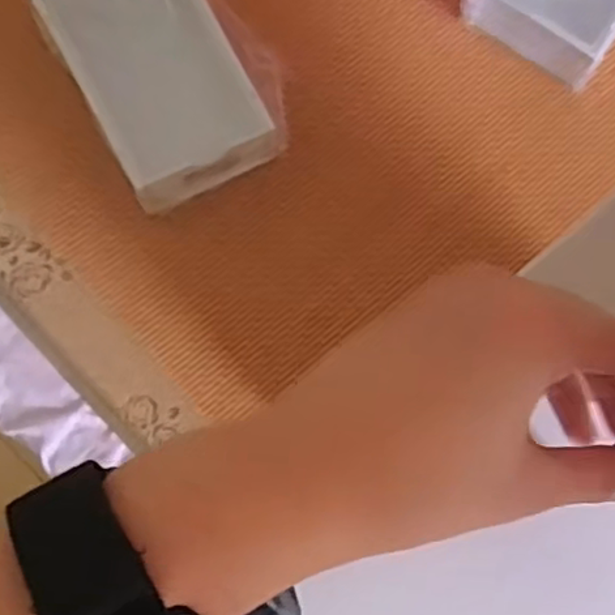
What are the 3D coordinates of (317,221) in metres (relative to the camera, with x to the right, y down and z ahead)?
(0.011, -0.073, 0.675)

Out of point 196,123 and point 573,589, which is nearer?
point 573,589

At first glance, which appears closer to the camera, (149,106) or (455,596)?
(455,596)

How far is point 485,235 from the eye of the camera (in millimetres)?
676

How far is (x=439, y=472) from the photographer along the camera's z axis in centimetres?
19.2

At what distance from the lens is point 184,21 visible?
0.63 metres

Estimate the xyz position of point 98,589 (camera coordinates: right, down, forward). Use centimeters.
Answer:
(-4.3, 5.9, 16.4)

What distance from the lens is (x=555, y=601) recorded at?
0.28 metres

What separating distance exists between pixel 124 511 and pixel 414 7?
2.030 ft

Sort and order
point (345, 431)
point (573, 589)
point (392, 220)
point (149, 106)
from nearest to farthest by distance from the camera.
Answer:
point (345, 431) < point (573, 589) < point (149, 106) < point (392, 220)

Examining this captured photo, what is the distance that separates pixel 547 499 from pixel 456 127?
537mm

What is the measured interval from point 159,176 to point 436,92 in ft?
0.84

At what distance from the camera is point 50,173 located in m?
0.67

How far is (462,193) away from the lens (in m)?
0.68

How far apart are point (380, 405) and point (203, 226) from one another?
49.4cm

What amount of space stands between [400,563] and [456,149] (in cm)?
47.6

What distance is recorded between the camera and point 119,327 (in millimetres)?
637

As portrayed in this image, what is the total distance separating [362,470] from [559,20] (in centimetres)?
56.4

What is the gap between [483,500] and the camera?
0.635 ft

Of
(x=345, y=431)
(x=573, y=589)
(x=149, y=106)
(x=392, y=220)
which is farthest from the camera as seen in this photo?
(x=392, y=220)

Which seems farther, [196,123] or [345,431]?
[196,123]

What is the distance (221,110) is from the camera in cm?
62.3

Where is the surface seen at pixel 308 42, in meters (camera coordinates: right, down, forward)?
(0.004, -0.226, 0.685)
